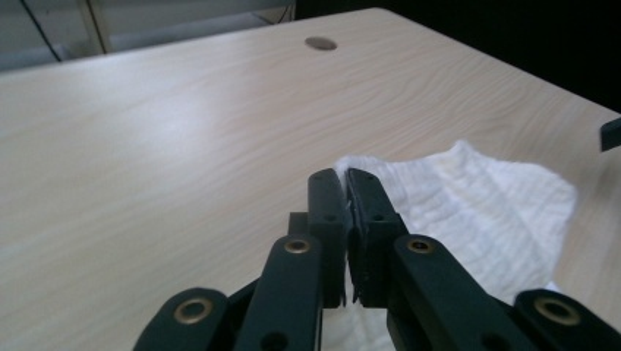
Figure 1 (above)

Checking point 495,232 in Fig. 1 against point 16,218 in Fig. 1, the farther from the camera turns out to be point 495,232 in Fig. 1.
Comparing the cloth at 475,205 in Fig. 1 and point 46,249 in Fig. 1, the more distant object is the cloth at 475,205 in Fig. 1.
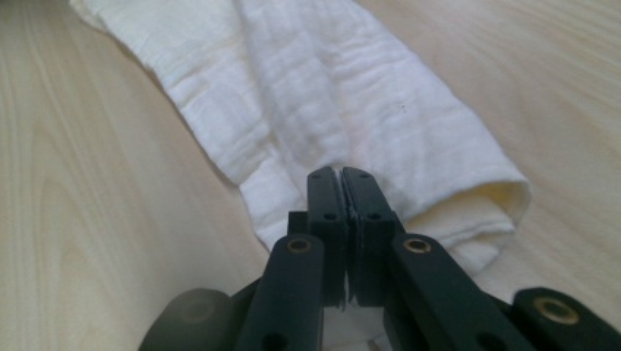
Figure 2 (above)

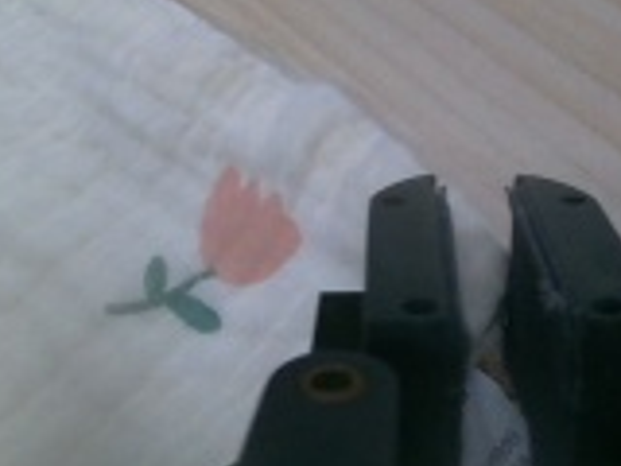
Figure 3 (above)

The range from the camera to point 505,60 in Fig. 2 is 13 cm.
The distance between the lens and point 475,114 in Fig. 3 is 13 cm.
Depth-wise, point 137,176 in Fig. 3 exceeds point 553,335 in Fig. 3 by 5 cm.
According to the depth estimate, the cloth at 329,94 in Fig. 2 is 12 cm from the camera.
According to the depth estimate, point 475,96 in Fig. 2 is 13 cm from the camera.
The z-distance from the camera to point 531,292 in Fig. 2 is 6 cm.
